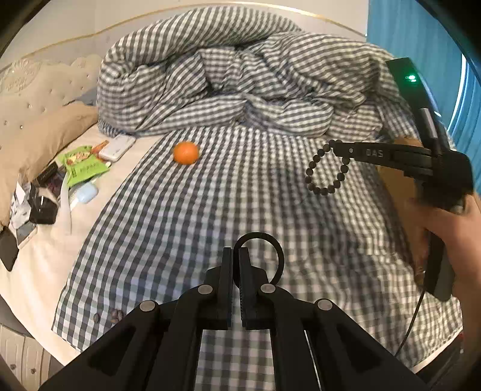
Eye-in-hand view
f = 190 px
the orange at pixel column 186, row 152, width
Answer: about 5.6 cm
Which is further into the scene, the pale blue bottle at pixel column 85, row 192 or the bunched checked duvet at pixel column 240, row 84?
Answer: the bunched checked duvet
